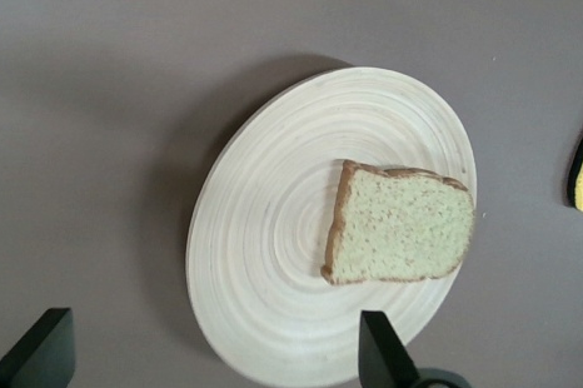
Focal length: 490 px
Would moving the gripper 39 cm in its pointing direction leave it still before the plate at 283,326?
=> no
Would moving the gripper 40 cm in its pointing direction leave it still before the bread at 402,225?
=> no
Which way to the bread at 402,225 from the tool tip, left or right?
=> Right, as far as I can tell.
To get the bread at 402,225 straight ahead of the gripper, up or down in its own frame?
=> It's down in the gripper's frame.
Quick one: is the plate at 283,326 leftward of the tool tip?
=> no
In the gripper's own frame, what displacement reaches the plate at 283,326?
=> Move the gripper 4.5 cm to the right, 12.5 cm down and 28.7 cm forward.
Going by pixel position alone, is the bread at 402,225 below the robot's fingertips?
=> No.
